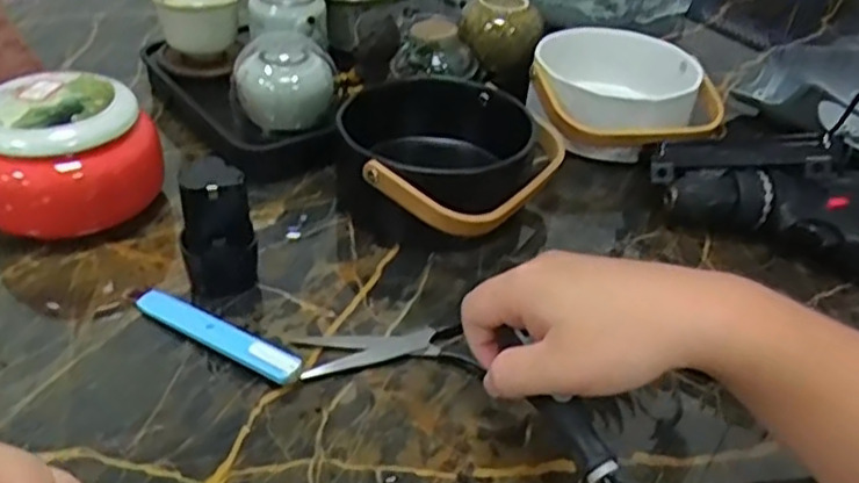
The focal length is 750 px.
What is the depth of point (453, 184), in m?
0.544
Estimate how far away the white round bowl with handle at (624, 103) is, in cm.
68.2
